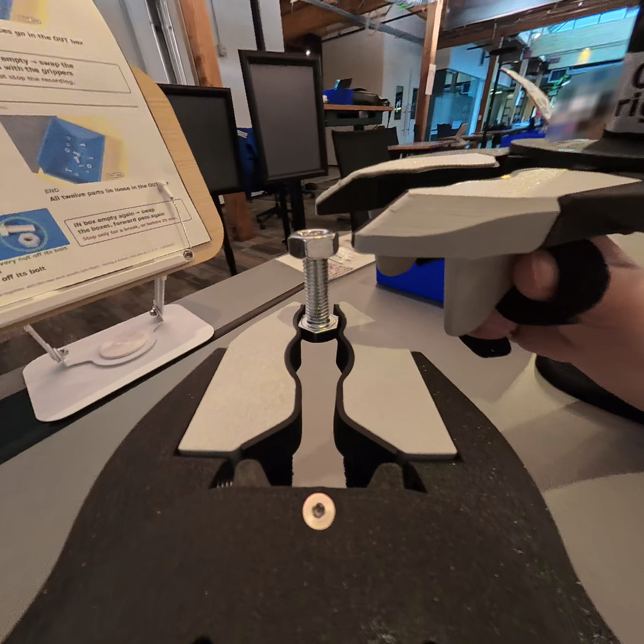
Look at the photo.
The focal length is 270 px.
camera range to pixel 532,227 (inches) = 3.0
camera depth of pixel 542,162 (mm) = 121
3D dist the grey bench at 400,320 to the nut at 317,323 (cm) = 36.2
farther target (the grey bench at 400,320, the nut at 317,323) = grey bench
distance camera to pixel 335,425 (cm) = 7.9
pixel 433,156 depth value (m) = 0.132
